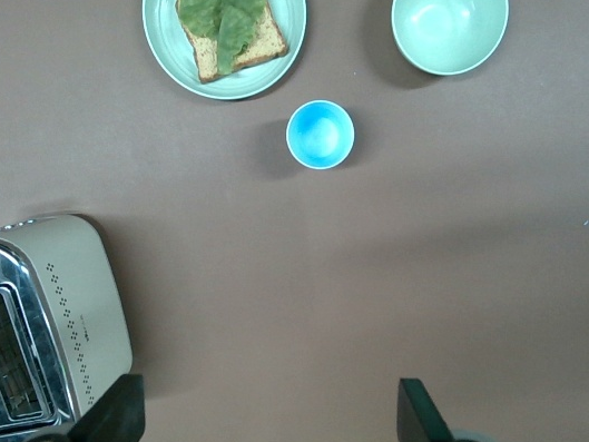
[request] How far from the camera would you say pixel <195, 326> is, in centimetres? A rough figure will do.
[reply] 62 centimetres
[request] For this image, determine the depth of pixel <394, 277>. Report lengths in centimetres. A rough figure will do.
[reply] 61 centimetres
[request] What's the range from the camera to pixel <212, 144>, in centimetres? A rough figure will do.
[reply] 58 centimetres
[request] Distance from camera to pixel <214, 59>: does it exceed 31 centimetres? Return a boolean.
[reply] true
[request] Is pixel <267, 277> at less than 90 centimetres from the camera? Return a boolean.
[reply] true
